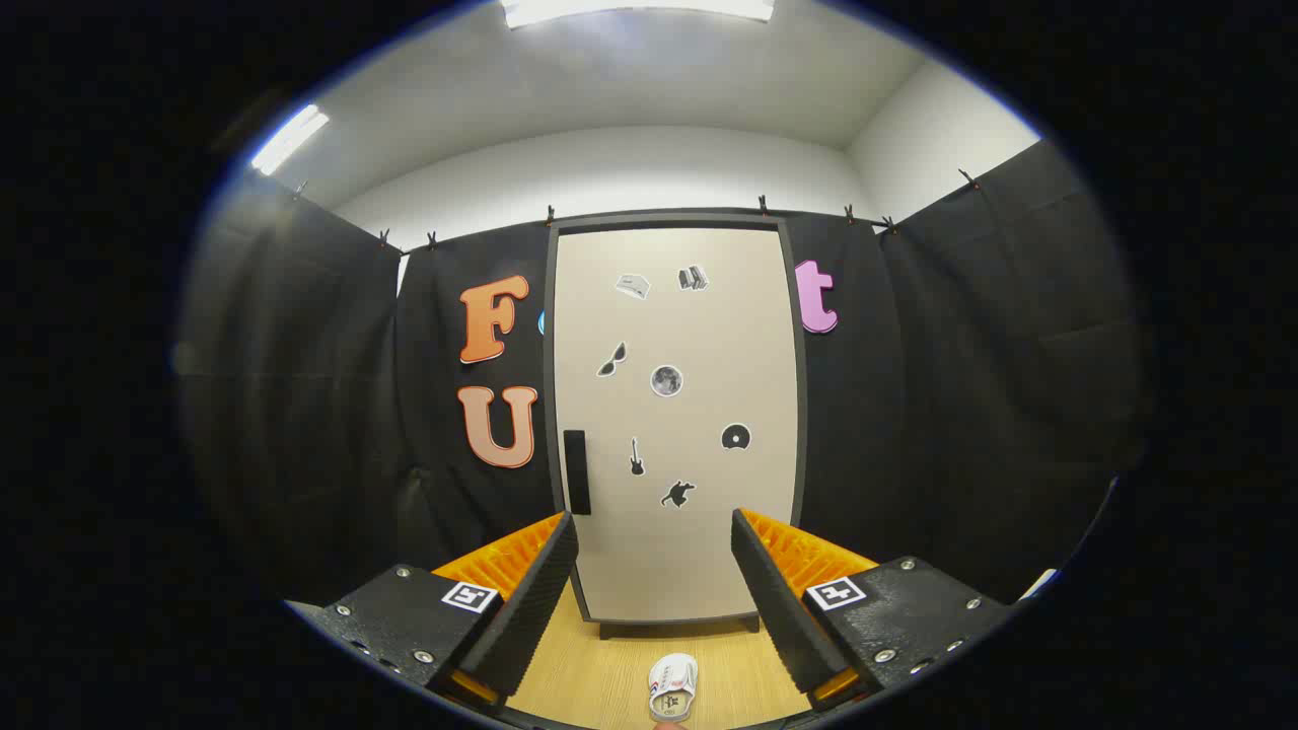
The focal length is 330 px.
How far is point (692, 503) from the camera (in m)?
0.429
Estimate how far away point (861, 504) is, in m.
1.008
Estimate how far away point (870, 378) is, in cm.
102.8
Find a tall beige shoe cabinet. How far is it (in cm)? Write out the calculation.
Position in the image: (674, 426)
Opposite edges: (555, 422), (804, 419)
Span in the image = sqrt((804 - 555)**2 + (422 - 419)**2) = 249 px
Real span ~ 33.9 cm
Distance = focal length * real span / span in the image = 330 * 33.9 / 249 = 44.9 cm
